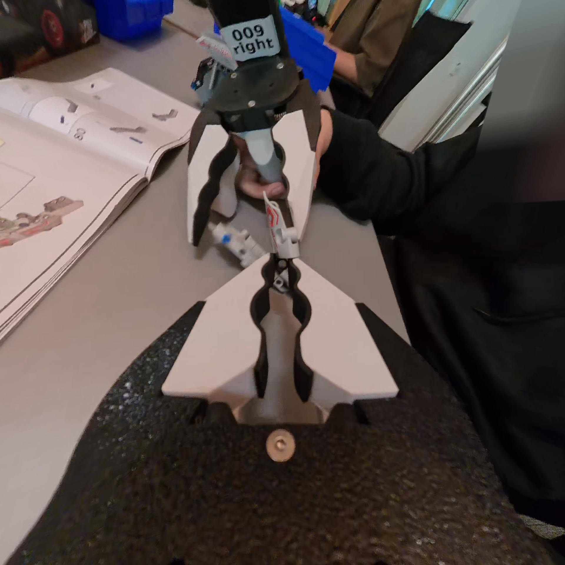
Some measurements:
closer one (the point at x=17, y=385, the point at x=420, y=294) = The point at x=17, y=385
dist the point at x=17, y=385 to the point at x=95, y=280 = 2.6 in
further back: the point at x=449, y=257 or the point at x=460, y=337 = The point at x=449, y=257
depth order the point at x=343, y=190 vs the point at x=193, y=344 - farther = The point at x=343, y=190
